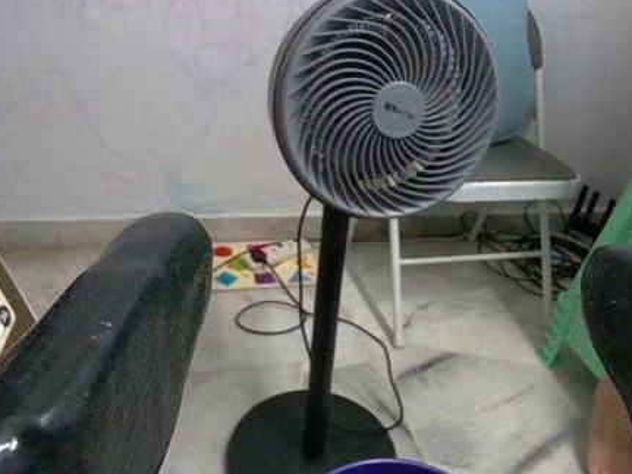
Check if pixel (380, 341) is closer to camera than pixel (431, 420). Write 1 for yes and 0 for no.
0
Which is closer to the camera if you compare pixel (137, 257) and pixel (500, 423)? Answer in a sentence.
In the comparison between pixel (137, 257) and pixel (500, 423), the closer to the camera is pixel (137, 257).
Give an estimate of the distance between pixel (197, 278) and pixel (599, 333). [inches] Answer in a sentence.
The Euclidean distance from pixel (197, 278) to pixel (599, 333) measures 2.6 in.
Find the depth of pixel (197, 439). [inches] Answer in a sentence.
The distance between the lens and pixel (197, 439) is 40.9 in.
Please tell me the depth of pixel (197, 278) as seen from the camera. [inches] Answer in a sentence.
In this image, the depth of pixel (197, 278) is roughly 3.6 in.
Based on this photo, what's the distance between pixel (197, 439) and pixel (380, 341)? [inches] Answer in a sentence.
The Euclidean distance from pixel (197, 439) to pixel (380, 341) measures 17.0 in.
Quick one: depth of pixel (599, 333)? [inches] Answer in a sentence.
The distance between the lens and pixel (599, 333) is 3.8 in.
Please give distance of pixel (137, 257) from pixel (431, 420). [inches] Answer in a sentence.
Going straight from pixel (137, 257) to pixel (431, 420) covers 43.6 in.
